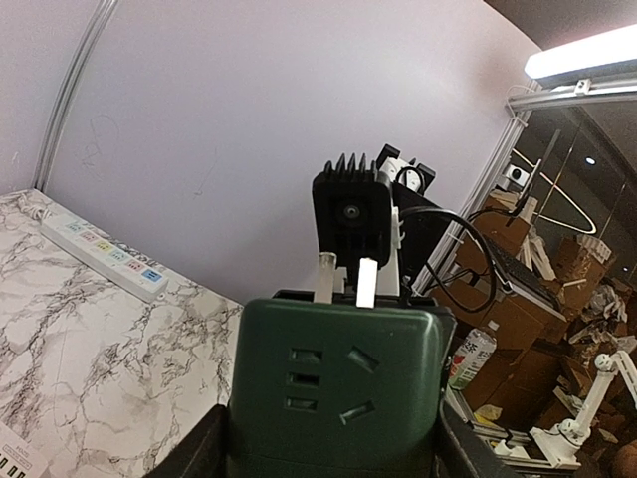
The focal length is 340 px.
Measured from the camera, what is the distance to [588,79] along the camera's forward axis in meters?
0.418

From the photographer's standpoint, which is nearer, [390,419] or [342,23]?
[390,419]

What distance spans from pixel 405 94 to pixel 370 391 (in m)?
0.737

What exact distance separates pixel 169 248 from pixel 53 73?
536mm

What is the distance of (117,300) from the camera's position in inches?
20.29

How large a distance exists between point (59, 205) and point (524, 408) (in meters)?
3.467

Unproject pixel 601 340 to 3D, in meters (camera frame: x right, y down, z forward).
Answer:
(2.505, 0.854, 2.251)

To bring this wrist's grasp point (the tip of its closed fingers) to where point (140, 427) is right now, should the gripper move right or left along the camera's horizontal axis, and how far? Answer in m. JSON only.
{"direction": "left", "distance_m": 0.227}

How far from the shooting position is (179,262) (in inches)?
29.90

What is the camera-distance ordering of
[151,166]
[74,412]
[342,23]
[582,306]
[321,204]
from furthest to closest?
1. [582,306]
2. [151,166]
3. [342,23]
4. [74,412]
5. [321,204]

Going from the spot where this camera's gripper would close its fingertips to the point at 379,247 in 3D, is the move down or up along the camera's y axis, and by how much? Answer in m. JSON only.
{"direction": "up", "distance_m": 0.052}

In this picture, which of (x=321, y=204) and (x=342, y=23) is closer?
(x=321, y=204)

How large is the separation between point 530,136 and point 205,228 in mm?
2816

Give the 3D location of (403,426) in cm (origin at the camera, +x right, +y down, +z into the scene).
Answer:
(2.0, 4.5, 7.5)

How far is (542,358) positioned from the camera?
7.648 ft

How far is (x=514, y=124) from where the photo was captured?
0.706 m

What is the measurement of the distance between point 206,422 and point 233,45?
0.768 metres

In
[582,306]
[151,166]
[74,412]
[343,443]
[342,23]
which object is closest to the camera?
[343,443]

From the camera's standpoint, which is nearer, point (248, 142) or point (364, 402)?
point (364, 402)

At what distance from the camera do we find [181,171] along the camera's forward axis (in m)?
0.707

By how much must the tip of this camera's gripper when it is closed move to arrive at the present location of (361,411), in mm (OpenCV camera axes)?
(8, -12, -16)

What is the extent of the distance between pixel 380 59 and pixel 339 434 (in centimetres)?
75.9

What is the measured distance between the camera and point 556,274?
2.642 meters

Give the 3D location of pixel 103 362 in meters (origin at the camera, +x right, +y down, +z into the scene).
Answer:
(-0.310, 0.164, 0.380)

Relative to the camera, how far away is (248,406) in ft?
0.261

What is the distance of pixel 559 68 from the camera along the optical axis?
463 millimetres

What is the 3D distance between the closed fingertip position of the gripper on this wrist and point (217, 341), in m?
0.542
